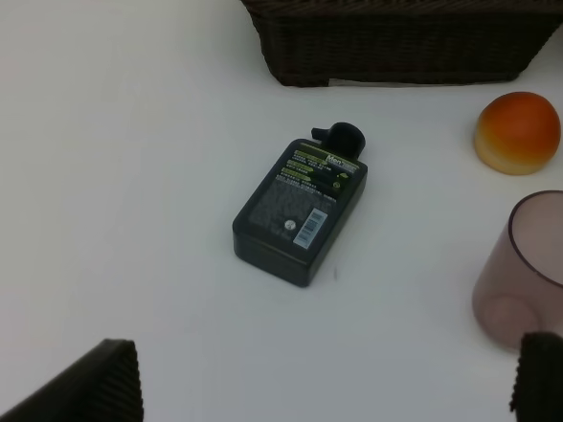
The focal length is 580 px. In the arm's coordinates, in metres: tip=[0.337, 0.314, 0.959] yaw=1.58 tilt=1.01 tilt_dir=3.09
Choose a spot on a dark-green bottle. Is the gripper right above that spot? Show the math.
Dark-green bottle: pixel (301, 208)
Where the gripper would land: below the image
Offset right in the image ~ 0.011 m
Offset up in the image ~ 0.188 m
Image right, in the arm's axes = (cos(yaw), sin(yaw)) = (cos(1.58), sin(1.58)) = (-0.009, 1.000)
Image up, in the arm's axes = (-sin(yaw), cos(yaw)) = (-1.000, -0.009)
Move = offset right * image right + offset up * image up = 0.011 * (-0.009, 1.000) + 0.188 * (-1.000, -0.009) = (-0.188, 0.009) m
Goal = tip + move = (0.337, 0.314) + (-0.188, 0.009) = (0.149, 0.323) m
Distance to move = sqrt((-0.188)**2 + 0.009**2) = 0.188 m
Lined up (within 0.02 m)? 0.188 >= 0.02, so no
